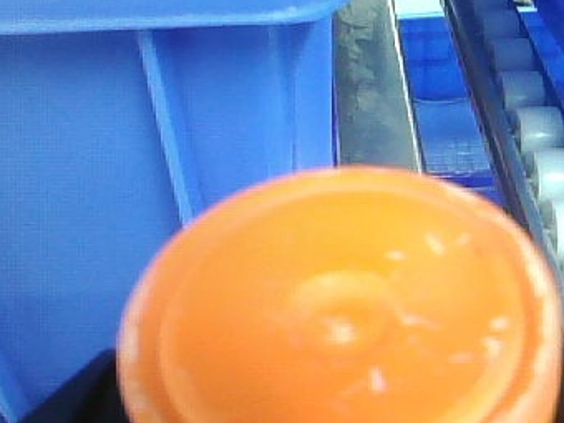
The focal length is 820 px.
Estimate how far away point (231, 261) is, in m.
0.088
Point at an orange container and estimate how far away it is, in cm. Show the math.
Location: (340, 349)
Opposite edges: (121, 384), (558, 384)
Span in the image = 558 - 121 = 437 px
Real span ≈ 4.4 cm
Depth = focal length * real span / span in the image = 820 * 4.4 / 437 = 8.3 cm
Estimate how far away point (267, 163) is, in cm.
18.9
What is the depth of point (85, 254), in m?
0.206
